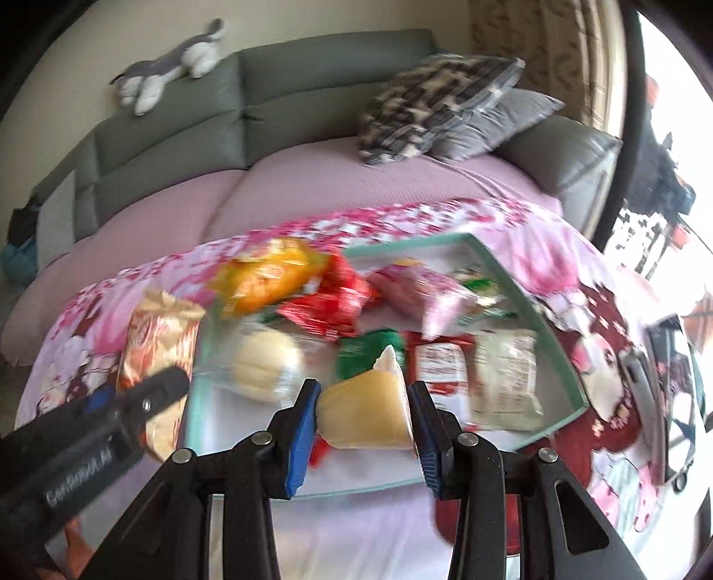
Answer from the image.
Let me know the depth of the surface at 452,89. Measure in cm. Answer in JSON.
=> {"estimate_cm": 37.7}
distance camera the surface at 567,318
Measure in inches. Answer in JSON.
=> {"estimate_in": 8.9}
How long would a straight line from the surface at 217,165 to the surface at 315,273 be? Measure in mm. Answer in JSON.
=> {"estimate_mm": 871}
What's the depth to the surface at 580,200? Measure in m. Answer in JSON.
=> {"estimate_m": 0.484}
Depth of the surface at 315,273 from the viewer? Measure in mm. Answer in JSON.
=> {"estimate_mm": 232}
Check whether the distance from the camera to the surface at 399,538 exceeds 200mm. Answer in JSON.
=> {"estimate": false}
